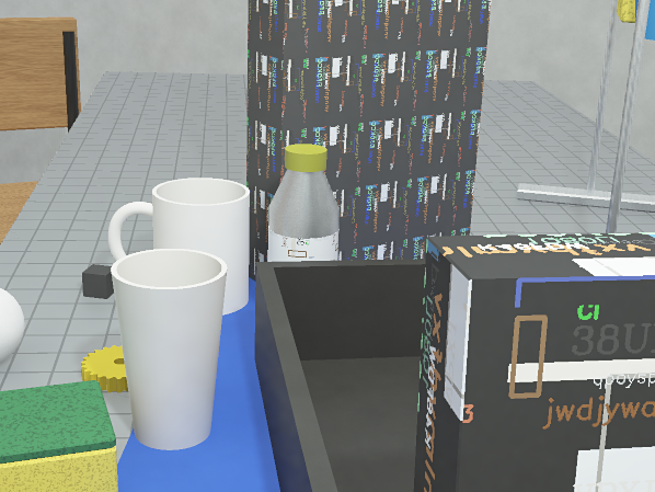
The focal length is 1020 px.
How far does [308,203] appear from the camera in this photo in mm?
722

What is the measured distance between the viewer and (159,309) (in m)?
0.57

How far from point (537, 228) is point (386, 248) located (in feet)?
0.74

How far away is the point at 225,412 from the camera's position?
0.66 meters

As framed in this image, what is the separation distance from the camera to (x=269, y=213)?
29.06 inches

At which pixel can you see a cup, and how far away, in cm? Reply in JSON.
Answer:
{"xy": [170, 341], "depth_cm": 58.3}

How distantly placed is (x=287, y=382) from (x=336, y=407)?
13.3cm

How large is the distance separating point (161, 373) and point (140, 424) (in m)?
0.04

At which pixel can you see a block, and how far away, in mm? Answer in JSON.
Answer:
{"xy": [98, 282], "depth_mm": 829}

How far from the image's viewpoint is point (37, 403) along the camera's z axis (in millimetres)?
586

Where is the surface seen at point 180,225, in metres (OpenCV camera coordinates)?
(-0.112, -0.016, 0.780)

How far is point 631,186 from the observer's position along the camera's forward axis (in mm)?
1213

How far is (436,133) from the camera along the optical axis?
889 millimetres

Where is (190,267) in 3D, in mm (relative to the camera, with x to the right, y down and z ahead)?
(-85, 14, 631)

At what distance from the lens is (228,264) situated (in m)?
0.80
